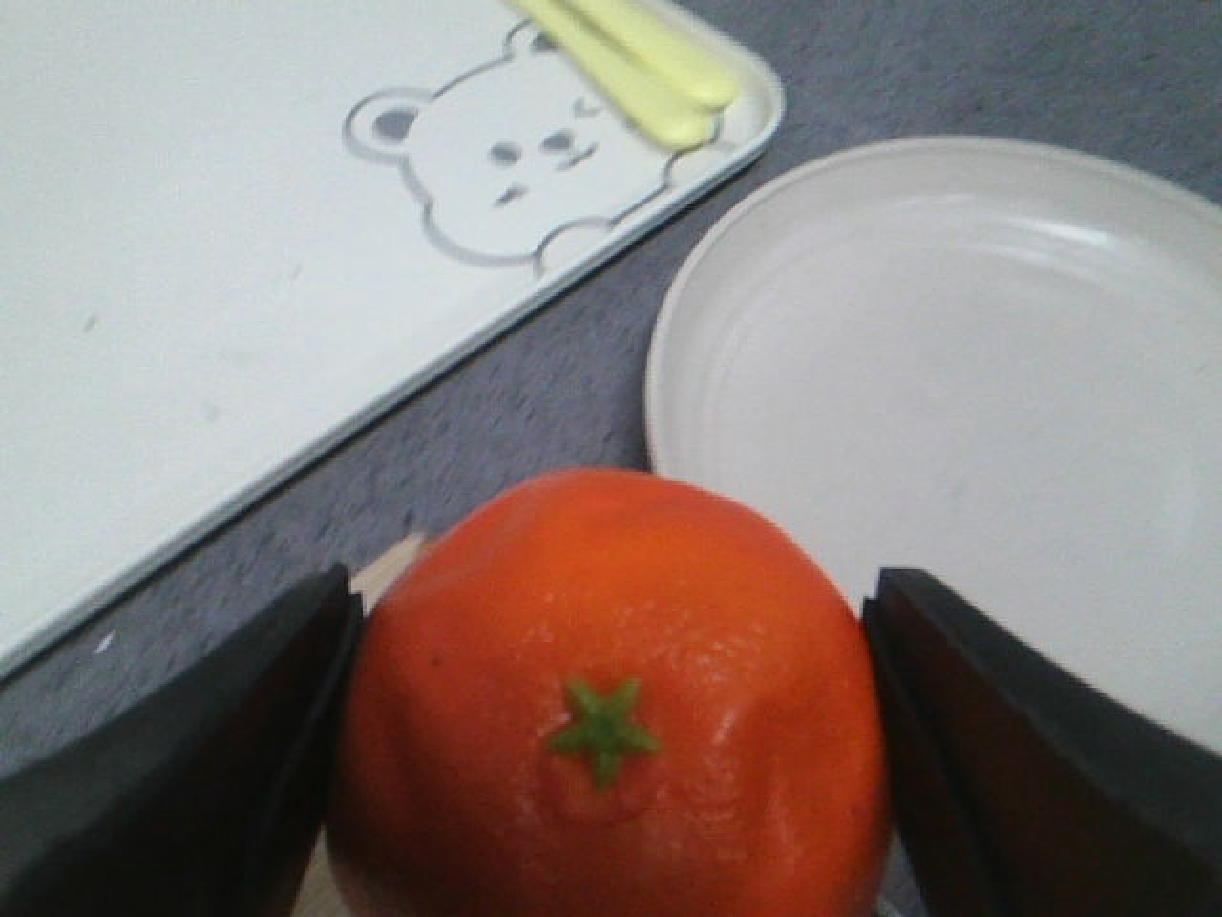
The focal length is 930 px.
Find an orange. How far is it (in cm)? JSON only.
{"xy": [613, 715], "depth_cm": 8.3}
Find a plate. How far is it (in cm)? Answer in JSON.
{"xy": [940, 352], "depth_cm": 26.7}
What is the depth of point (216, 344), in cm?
25.5
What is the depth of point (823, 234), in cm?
27.8
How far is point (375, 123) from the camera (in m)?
0.31
